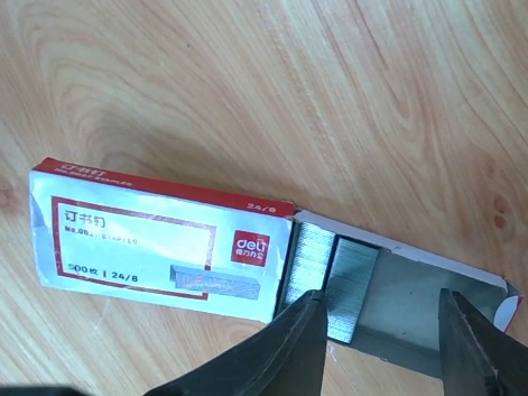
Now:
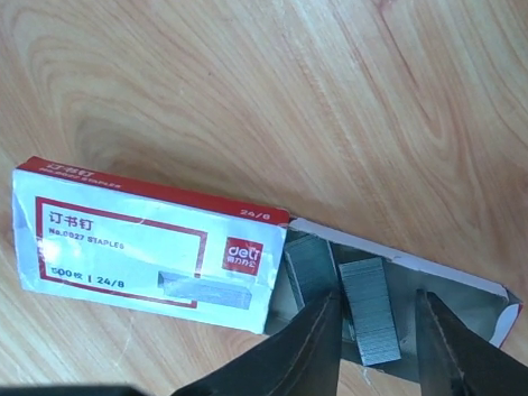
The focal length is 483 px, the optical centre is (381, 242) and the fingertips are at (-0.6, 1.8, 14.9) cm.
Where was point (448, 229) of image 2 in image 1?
[414, 210]
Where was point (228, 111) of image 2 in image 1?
[204, 83]
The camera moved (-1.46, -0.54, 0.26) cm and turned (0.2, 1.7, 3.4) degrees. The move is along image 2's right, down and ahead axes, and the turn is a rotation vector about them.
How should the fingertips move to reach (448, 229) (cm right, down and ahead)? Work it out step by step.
In image 1: (414, 210)
Lens distortion: small
Without the rotation = (414, 210) rotated by (-0.2, -1.7, -3.4) degrees = (398, 210)
Shift in x = 398 − 448 = -50 px
Pixels from centre = 398 − 381 = 17 px
Depth = (focal length × move right − pixels from centre × move ahead) ÷ shift = (483 × (-1.46) − 17 × 0.26) ÷ (-50) = (-705.18 − 4.42) ÷ (-50) = -709.6 ÷ (-50) = 14.2 cm
Right of the camera = (x − centre x) × depth ÷ focal length = (448 − 381) × 14.2 ÷ 483 = 2.0 cm
Down from the camera = (y − centre y) × depth ÷ focal length = (229 − 242) × 14.2 ÷ 483 = -0.4 cm
Offset = (right, down, depth) − fingertips = (2.0, -0.4, 14.2) − (-0.6, 1.8, 14.9) = (2.6, -2.2, -0.7) cm
Between the fingers? no
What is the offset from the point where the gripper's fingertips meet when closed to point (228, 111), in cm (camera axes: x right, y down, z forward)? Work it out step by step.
In image 1: (204, 83)
Lens distortion: small
Without the rotation = (204, 83) rotated by (-0.2, -1.7, -3.4) degrees = (179, 94)
Shift in x = 179 − 228 = -49 px
Pixels from centre = 179 − 381 = -202 px
Depth = (focal length × move right − pixels from centre × move ahead) ÷ shift = (483 × (-1.46) − (-202) × 0.26) ÷ (-49) = (-705.18 − (-52.52)) ÷ (-49) = -652.66 ÷ (-49) = 13.3 cm
Right of the camera = (x − centre x) × depth ÷ focal length = (228 − 381) × 13.3 ÷ 483 = -4.2 cm
Down from the camera = (y − centre y) × depth ÷ focal length = (111 − 242) × 13.3 ÷ 483 = -3.6 cm
Offset = (right, down, depth) − fingertips = (-4.2, -3.6, 13.3) − (-0.6, 1.8, 14.9) = (-3.6, -5.4, -1.6) cm
Between the fingers? no
